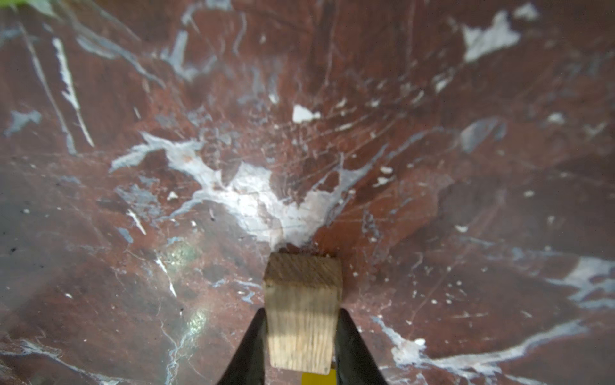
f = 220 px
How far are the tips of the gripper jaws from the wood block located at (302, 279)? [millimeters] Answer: The fingertips are 25 millimeters from the wood block.
